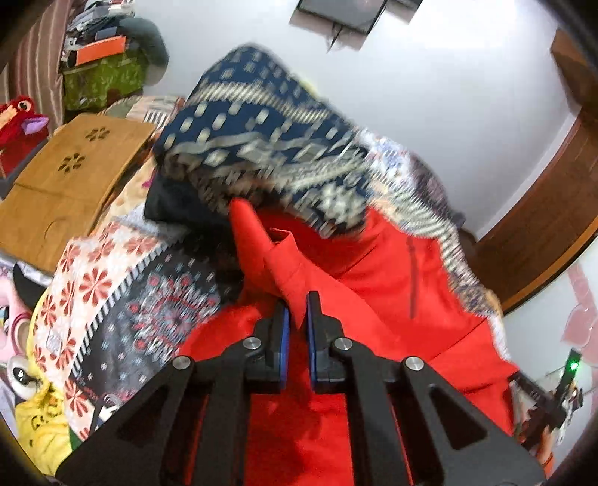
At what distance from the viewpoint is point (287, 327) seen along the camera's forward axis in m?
0.090

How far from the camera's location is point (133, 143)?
1.431 feet

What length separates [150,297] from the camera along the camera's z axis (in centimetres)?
18.1

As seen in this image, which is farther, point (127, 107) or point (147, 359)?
point (127, 107)

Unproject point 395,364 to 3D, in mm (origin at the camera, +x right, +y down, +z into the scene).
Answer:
(33, 43, 66)

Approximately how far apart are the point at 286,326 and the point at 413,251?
0.350m

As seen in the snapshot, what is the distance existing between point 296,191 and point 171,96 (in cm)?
84.3

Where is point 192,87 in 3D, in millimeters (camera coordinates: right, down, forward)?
(-651, -933, 1056)

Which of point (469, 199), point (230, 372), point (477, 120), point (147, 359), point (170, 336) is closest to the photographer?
point (230, 372)

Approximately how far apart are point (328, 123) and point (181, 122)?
0.507ft

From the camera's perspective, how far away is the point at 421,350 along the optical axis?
0.861ft

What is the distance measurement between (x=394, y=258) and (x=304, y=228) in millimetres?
196

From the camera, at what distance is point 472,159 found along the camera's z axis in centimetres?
127.0

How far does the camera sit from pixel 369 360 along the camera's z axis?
65 mm

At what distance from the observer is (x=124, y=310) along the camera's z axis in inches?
6.30

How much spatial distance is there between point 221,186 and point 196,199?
0.204 feet

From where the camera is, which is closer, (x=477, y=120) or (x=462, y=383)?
(x=462, y=383)

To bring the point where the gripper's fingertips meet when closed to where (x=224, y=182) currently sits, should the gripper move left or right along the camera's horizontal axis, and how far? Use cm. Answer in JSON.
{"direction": "left", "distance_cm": 5.5}

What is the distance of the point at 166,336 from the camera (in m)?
0.172

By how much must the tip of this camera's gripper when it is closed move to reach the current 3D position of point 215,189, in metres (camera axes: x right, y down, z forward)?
(-0.069, -0.077, 0.046)

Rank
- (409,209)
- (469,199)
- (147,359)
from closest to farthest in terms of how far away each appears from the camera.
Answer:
(147,359) → (409,209) → (469,199)

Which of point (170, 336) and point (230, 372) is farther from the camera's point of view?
point (170, 336)

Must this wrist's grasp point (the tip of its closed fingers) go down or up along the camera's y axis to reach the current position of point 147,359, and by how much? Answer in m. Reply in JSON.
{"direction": "down", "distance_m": 0.070}

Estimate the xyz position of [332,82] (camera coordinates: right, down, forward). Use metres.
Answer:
(0.186, -0.889, 1.057)

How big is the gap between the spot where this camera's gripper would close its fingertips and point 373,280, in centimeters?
19.9

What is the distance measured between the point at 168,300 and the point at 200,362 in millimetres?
156

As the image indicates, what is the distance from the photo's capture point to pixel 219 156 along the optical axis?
5.77 inches
